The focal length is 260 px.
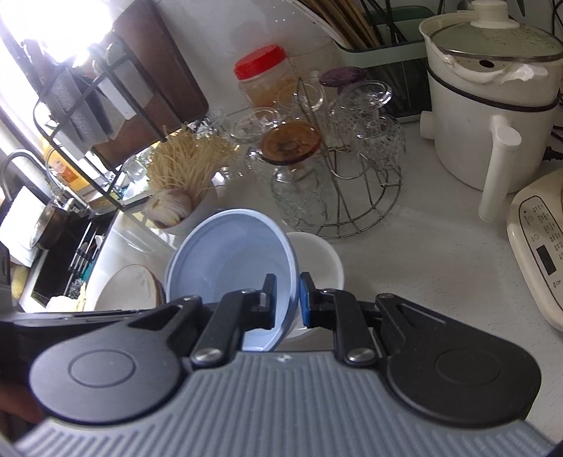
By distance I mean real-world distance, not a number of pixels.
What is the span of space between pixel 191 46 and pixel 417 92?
41.9 cm

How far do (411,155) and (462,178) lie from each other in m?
0.09

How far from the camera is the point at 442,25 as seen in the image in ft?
0.67

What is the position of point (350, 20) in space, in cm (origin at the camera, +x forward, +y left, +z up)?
(28.4, -9.3, 27.8)

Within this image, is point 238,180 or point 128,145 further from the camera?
point 128,145

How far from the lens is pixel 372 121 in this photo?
0.26 m

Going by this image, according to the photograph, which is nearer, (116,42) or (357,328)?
(357,328)

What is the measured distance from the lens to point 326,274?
0.25m

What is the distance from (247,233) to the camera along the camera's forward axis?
0.628 ft

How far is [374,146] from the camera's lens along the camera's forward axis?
0.26 meters

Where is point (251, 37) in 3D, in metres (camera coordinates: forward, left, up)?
(0.390, 0.060, 0.325)

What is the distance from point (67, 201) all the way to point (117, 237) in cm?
44.5

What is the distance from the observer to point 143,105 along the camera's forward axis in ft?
1.30

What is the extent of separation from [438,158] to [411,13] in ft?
0.79

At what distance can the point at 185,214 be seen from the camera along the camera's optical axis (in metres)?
0.34

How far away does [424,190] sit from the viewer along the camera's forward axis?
29.6 cm

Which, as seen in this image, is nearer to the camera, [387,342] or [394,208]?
[387,342]

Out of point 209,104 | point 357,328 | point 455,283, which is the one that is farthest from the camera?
point 209,104

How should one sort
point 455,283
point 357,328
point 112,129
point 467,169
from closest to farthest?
1. point 357,328
2. point 455,283
3. point 467,169
4. point 112,129

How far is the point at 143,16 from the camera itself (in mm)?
323

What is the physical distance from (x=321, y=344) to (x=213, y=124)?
42.3 cm

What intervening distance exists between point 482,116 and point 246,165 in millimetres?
394

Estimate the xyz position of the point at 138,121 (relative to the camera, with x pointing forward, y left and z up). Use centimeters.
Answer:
(47.3, 31.7, 20.4)
